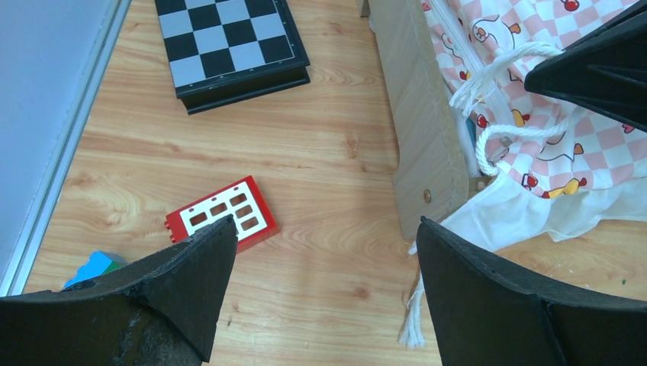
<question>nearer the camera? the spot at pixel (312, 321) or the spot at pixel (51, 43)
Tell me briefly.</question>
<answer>The spot at pixel (312, 321), I think.</answer>
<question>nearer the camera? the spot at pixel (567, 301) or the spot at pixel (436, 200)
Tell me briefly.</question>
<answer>The spot at pixel (567, 301), I think.</answer>
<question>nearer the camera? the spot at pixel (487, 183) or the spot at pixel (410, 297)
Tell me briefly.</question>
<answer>The spot at pixel (487, 183), I think.</answer>
